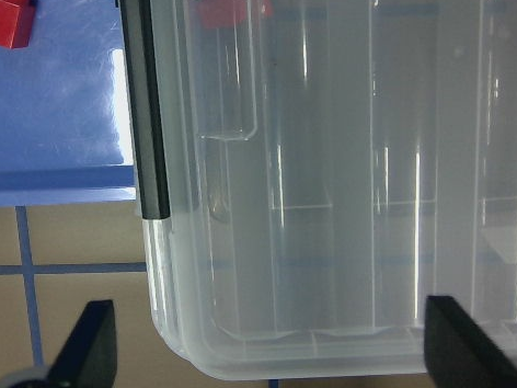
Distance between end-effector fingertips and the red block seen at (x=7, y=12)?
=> 342 mm.
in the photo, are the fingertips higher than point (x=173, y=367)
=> Yes.
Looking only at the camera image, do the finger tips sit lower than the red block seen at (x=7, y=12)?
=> Yes.
